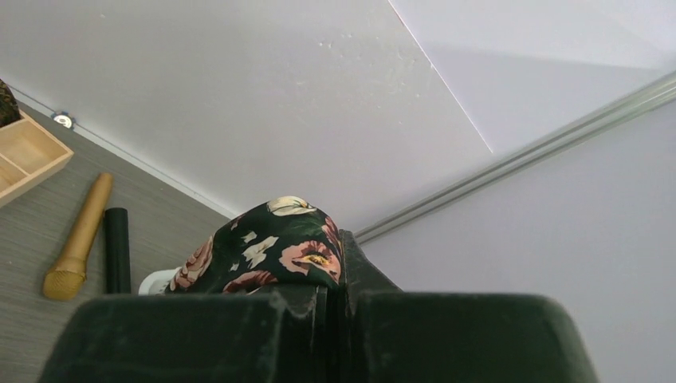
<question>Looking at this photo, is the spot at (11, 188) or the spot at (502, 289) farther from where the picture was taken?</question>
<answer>the spot at (502, 289)</answer>
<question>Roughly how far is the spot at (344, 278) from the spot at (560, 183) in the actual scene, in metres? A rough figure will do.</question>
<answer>~0.77 metres</answer>
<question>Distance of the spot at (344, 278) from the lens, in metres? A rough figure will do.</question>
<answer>~0.09 metres</answer>
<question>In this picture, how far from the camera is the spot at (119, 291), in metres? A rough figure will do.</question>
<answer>~0.55 metres</answer>
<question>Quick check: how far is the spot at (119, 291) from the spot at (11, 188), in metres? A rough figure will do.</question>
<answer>~0.21 metres</answer>
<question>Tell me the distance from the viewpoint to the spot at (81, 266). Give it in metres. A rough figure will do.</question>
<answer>~0.52 metres</answer>
